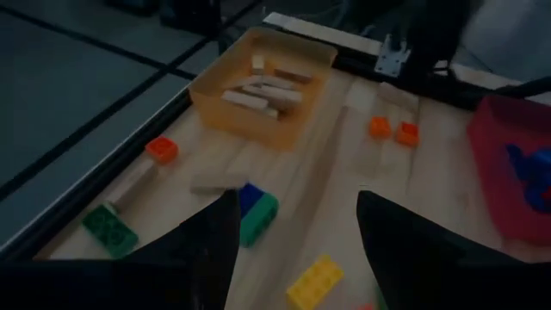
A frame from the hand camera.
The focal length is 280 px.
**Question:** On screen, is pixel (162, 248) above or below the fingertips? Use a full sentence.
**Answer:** In the shot, pixel (162, 248) is below the fingertips.

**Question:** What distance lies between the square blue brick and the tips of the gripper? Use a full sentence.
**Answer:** The square blue brick is located 26.0 cm from the end effector's fingertips.

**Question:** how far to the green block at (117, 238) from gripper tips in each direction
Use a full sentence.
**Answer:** In the tool frame, the green block at (117, 238) is offset from the fingertips by 19.3 cm to the left, 13.9 cm down and 16.8 cm forward.

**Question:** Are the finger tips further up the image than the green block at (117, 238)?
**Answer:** Yes.

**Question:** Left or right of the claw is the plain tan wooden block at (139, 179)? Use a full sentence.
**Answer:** With the gripper as reference, the plain tan wooden block at (139, 179) sits to the left.

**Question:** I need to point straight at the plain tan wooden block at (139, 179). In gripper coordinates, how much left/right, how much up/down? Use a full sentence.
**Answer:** It's 19.3 cm to the left and 9.6 cm down in the gripper's frame.

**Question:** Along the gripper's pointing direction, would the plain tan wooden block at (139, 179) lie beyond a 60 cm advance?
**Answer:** no

